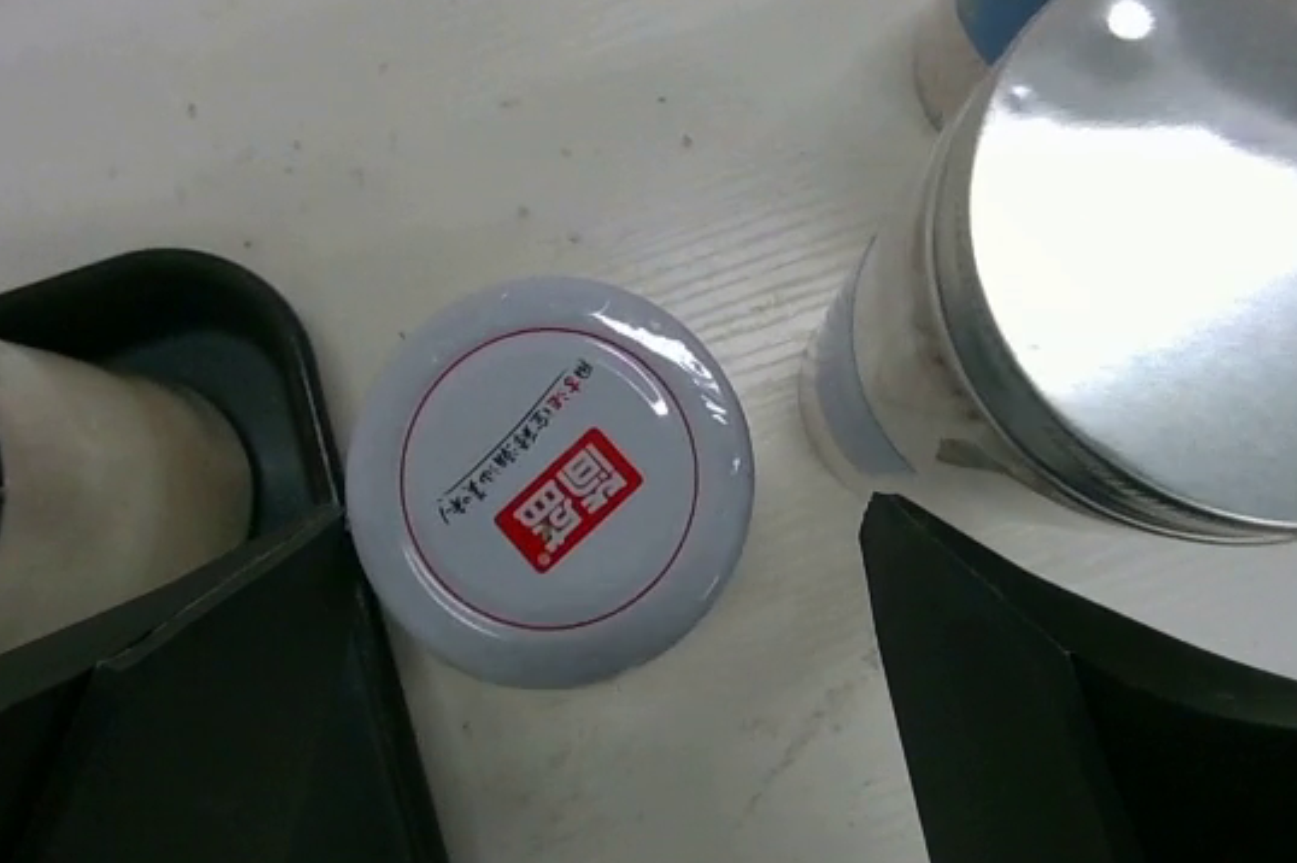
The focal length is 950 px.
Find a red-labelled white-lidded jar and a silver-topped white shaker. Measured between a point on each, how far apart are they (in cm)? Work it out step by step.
Red-labelled white-lidded jar: pixel (550, 476), depth ≈ 14.0 cm
Silver-topped white shaker: pixel (1177, 220), depth ≈ 8.4 cm
Offset in the image plane ≈ 6.7 cm
Depth offset = 14.0 - 8.4 = 5.6 cm
Straight-line distance = sqrt(offset in the image plane^2 + depth offset^2) = sqrt(6.7^2 + 5.6^2) = 8.7 cm
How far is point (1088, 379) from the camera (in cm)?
8.4
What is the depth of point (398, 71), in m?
0.25
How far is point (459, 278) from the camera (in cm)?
24.1
